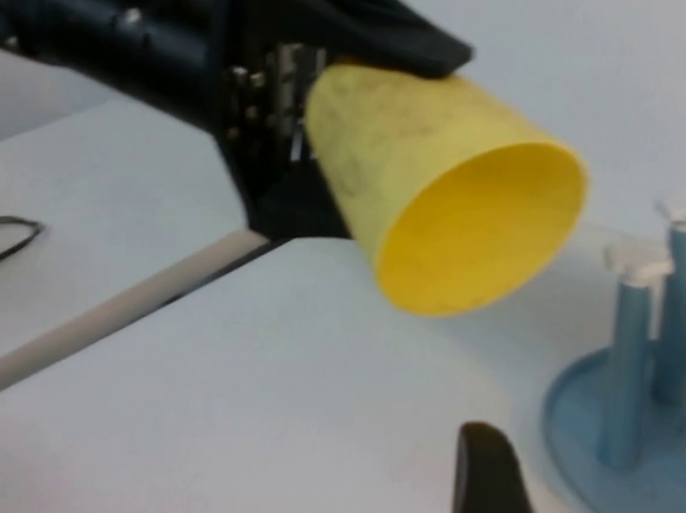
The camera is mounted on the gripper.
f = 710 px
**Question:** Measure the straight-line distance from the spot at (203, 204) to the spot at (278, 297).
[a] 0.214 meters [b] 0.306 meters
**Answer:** a

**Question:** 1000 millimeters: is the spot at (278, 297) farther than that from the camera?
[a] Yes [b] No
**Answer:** b

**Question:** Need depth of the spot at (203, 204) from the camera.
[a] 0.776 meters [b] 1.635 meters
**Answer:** a

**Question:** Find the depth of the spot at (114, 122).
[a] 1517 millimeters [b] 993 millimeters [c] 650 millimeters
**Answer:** b

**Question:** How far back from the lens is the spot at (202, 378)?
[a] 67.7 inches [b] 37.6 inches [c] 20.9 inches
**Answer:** c

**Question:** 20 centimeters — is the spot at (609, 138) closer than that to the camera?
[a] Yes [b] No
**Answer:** b

